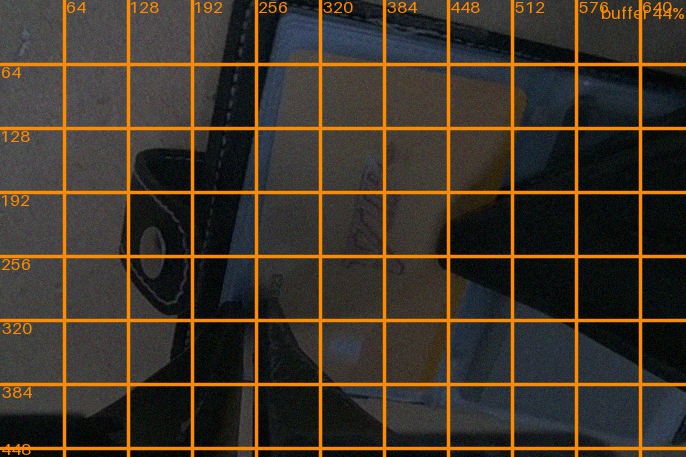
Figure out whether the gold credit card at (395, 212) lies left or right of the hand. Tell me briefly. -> Pretty sure it's right.
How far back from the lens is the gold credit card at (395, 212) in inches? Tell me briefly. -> The camera is 5.6in from the gold credit card at (395, 212).
